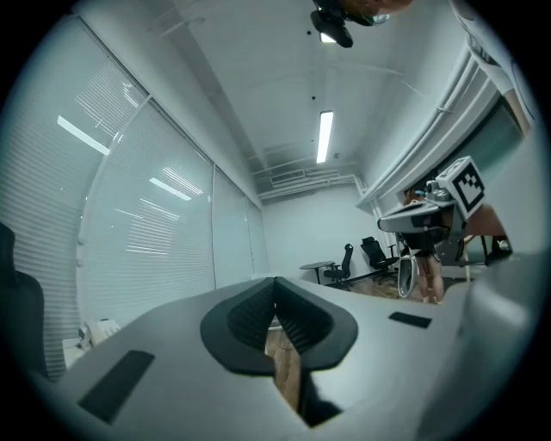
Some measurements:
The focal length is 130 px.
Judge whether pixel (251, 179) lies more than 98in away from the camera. yes
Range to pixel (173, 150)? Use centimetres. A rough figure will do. 90
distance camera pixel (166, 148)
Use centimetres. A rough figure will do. 82
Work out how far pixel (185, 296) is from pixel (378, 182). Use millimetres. 3297
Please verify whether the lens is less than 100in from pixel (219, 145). yes
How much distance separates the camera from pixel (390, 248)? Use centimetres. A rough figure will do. 244
